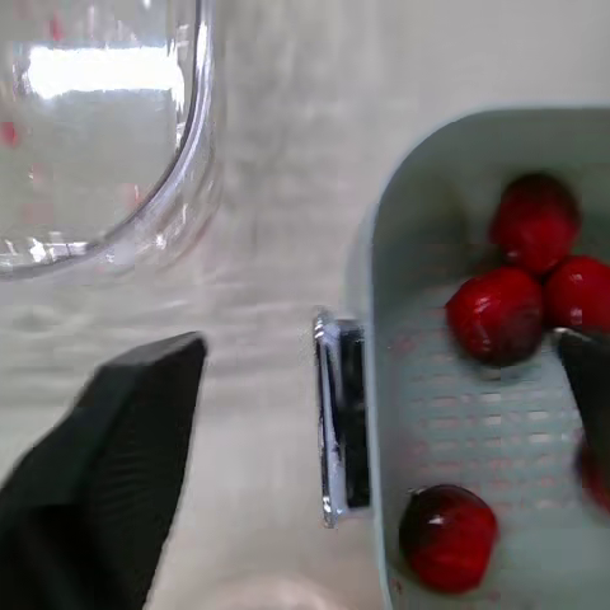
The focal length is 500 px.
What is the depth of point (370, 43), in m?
0.166
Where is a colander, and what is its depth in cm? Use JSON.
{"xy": [472, 447], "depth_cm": 16.3}
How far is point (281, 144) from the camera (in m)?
0.164
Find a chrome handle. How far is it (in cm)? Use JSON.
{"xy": [339, 337], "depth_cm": 10.2}
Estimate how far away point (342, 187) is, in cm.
16.5
